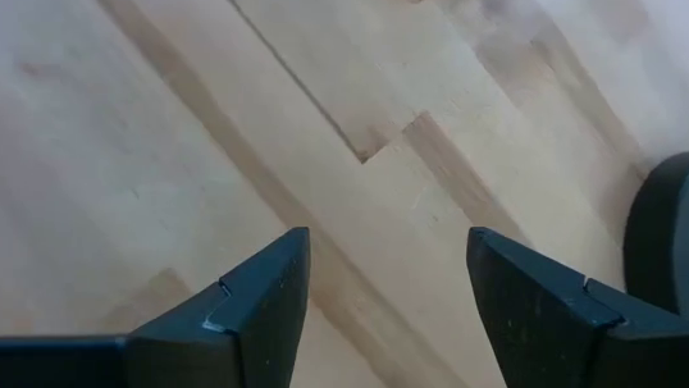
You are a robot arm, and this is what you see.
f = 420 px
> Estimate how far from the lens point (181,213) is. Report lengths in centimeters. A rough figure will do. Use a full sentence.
Point (181,213) lies at roughly 16 cm from the camera.
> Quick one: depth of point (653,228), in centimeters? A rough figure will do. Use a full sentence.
The distance between the lens and point (653,228) is 21 cm.
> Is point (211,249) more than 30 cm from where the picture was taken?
No.
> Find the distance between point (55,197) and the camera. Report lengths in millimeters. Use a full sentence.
Point (55,197) lies at roughly 153 mm from the camera.
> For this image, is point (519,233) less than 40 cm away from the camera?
Yes.
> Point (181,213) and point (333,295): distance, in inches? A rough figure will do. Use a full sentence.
distance from point (181,213) to point (333,295) is roughly 3 in
